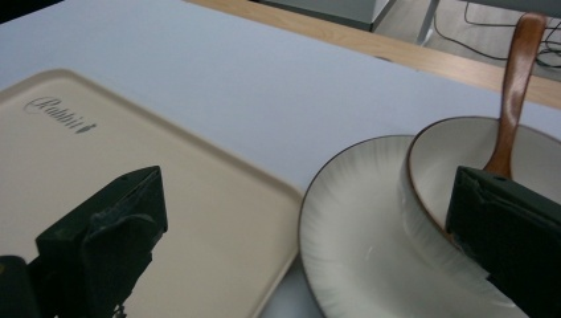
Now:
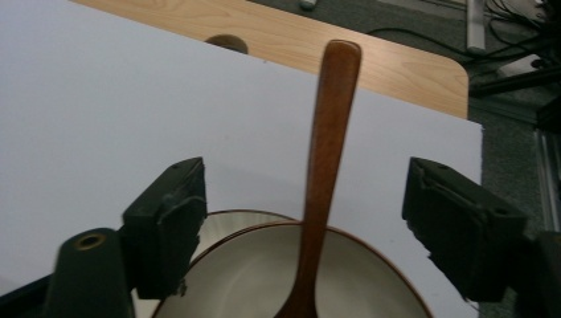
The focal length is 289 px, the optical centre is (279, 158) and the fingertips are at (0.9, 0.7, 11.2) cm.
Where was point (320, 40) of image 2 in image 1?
[445, 63]
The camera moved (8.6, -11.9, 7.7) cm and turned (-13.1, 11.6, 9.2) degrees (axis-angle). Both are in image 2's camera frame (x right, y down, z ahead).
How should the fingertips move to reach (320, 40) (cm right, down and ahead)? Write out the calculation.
In image 1: (445, 63)
Lens distortion: small
With the camera's turn undone = (445, 63) rotated by (13.1, -11.6, -9.2) degrees = (366, -27)
Disparity in y = -27 - 40 = -67 px
Pixels from centre = -27 - 158 = -185 px
Depth = (focal length · move down - pixels from centre · move ahead) / disparity = (289 · (-11.9) - (-185) · 7.7) / (-67) = (-3439.1 - (-1424.5)) / (-67) = -2014.6 / (-67) = 30.1 cm
Right of the camera = (x - centre x) · depth / focal length = (320 - 279) · 30.1 / 289 = 4.3 cm
Down from the camera = (y - centre y) · depth / focal length = (40 - 158) · 30.1 / 289 = -12.3 cm
Offset = (right, down, depth) - fingertips = (4.3, -12.3, 30.1) - (0.9, 0.7, 11.2) = (3.4, -13.0, 18.9) cm
Between the fingers? no
